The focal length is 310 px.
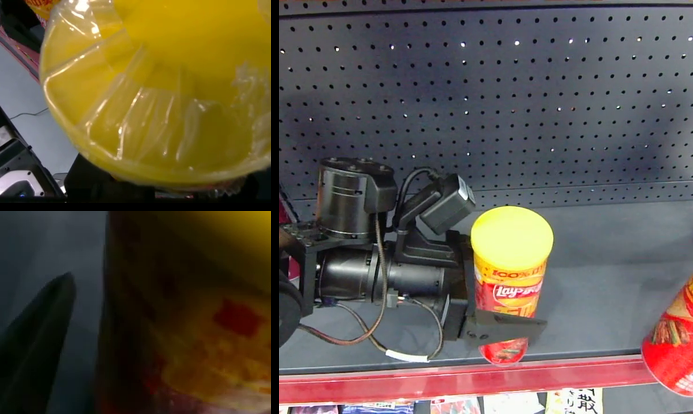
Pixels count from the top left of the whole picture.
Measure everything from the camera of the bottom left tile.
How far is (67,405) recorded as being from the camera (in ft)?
0.706

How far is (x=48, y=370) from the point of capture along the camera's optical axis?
0.336ft

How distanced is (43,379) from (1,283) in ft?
0.602

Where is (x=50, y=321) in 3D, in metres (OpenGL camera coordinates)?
(-0.027, -0.003, -0.102)

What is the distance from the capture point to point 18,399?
81 millimetres

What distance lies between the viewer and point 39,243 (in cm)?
28.3

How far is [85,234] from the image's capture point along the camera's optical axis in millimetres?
293

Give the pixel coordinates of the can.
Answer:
[249, 331]

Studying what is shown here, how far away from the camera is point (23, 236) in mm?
286

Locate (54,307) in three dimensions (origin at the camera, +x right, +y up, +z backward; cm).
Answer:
(-2.6, 0.2, -10.5)

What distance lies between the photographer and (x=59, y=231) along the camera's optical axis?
293mm

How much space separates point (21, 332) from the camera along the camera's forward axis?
0.311 feet

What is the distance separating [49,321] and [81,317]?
0.148m
